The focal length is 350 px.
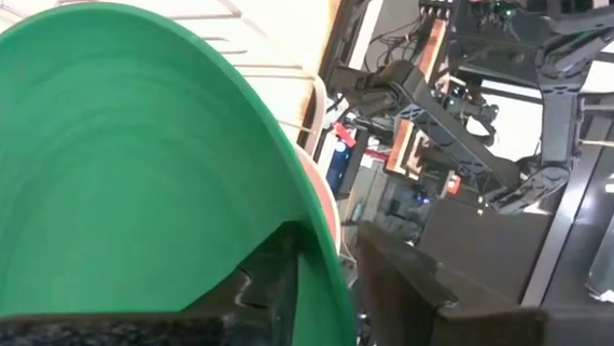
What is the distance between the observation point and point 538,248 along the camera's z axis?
349.9cm

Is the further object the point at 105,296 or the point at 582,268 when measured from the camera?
the point at 582,268

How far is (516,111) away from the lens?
2411 millimetres

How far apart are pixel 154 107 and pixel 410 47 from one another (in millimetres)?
1925

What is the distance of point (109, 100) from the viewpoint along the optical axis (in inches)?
5.95

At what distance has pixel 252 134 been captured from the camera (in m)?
0.122

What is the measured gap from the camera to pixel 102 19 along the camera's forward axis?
12.9 centimetres

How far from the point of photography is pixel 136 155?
0.155 meters

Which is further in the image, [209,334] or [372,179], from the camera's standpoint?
[372,179]

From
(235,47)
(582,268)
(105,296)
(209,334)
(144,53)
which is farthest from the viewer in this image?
(582,268)

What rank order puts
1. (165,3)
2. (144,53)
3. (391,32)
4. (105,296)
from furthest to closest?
(391,32), (165,3), (105,296), (144,53)

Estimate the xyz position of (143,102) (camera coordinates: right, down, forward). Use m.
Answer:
(-0.068, -0.029, 0.146)

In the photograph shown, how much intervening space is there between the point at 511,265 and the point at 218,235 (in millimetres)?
4146

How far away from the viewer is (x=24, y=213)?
16.9 centimetres

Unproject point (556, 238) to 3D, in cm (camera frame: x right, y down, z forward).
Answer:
(243.8, 64.3, 342.5)

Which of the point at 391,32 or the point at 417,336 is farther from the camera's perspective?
the point at 391,32

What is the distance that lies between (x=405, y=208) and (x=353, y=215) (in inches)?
22.38

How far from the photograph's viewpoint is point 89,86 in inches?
5.89

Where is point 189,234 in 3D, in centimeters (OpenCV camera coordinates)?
(-5.1, 2.6, 15.1)

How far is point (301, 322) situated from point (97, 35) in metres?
0.131

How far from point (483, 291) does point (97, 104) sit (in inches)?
6.36

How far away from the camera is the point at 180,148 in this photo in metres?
0.146
